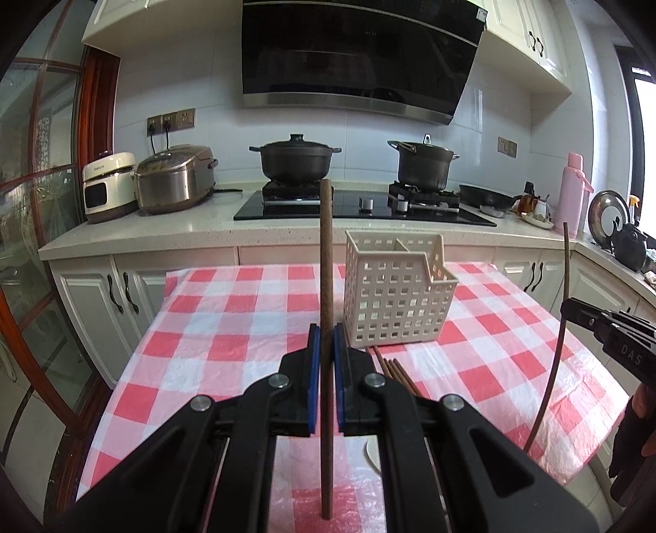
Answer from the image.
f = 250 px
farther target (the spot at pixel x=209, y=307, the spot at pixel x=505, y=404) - The spot at pixel x=209, y=307.
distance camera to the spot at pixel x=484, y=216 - 33 inches.
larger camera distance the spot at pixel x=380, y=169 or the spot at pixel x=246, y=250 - The spot at pixel x=380, y=169.
